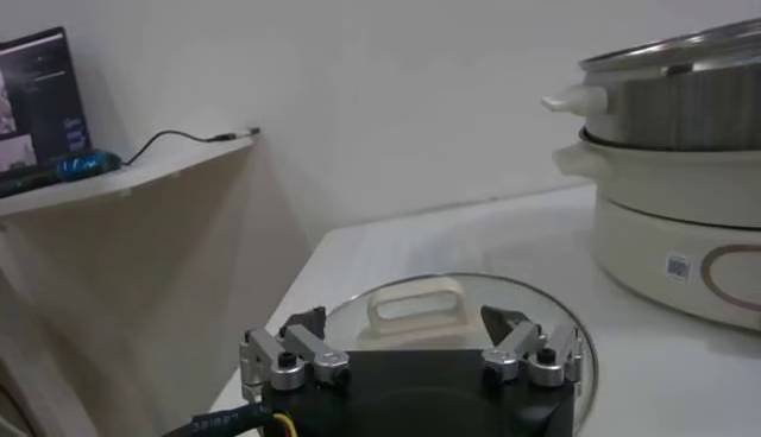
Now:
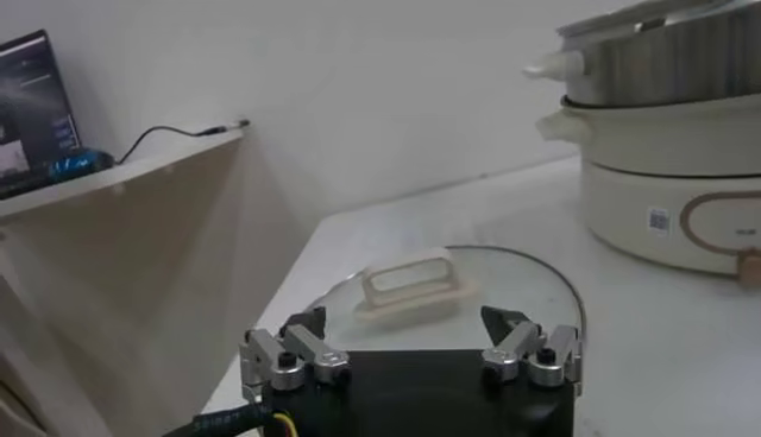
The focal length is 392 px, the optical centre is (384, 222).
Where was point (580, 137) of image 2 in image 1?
[599, 173]
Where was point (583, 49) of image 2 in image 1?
[607, 86]
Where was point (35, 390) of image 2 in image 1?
[24, 386]
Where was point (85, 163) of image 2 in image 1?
[92, 164]
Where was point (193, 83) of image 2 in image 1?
[206, 89]
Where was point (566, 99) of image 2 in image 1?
[585, 132]
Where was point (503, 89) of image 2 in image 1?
[517, 114]
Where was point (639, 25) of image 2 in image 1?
[665, 68]
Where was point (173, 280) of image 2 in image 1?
[172, 284]
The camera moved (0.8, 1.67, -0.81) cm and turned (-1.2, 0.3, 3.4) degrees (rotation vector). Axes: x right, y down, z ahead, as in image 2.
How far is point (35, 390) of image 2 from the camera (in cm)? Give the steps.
Match in image 1: (24, 386)
Lens distortion: small
Corrected for the turn = (24, 386) rotated by (1.2, -0.3, -3.4) degrees = (34, 398)
Parallax in y = 398 - 390 = 8 px, too small to triangulate
Depth by eye ≈ 90.5 cm
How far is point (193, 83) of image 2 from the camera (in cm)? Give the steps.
Match in image 1: (206, 89)
Lens distortion: small
Corrected for the turn = (206, 89) rotated by (1.2, -0.3, -3.4) degrees = (194, 90)
Parallax in y = 90 - 83 = 7 px, too small to triangulate
Depth by eye ≈ 71.5 cm
